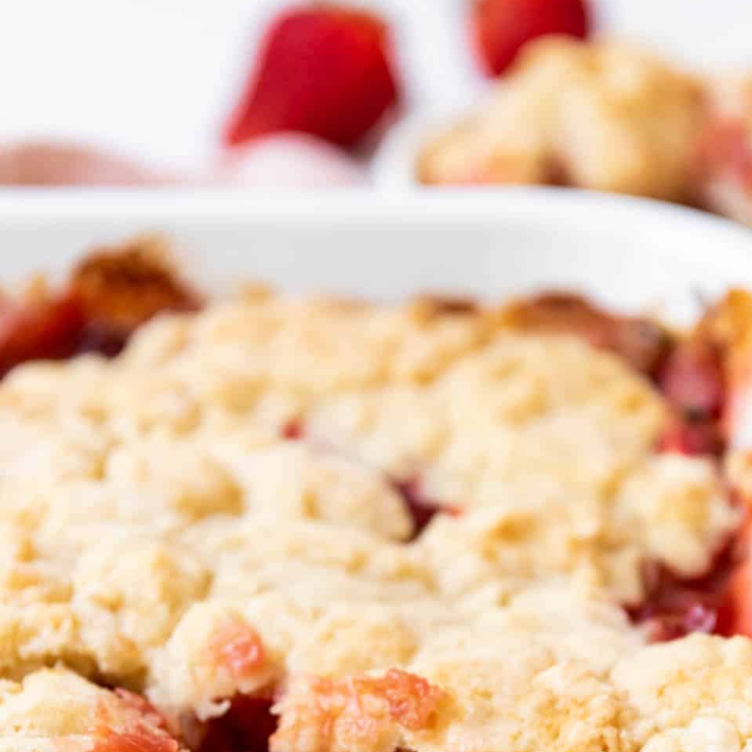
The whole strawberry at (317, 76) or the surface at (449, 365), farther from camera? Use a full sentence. In terms of distance to the camera, between the whole strawberry at (317, 76) and the surface at (449, 365) the larger belongs to the whole strawberry at (317, 76).
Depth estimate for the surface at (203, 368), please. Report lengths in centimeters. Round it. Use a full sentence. The surface at (203, 368) is at a depth of 30 cm.
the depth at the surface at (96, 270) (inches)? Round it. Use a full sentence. The depth of the surface at (96, 270) is 12 in.
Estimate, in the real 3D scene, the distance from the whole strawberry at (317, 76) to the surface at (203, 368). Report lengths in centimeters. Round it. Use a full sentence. The vector from the whole strawberry at (317, 76) to the surface at (203, 368) has a length of 15 cm.
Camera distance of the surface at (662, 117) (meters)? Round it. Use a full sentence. The depth of the surface at (662, 117) is 0.39 m.
